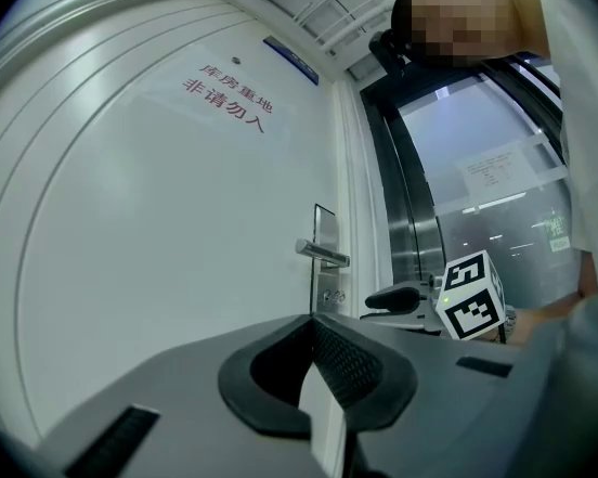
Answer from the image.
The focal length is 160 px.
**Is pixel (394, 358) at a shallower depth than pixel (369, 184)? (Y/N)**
Y

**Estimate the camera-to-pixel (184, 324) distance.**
0.164 m

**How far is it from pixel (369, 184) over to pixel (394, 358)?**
0.514 m

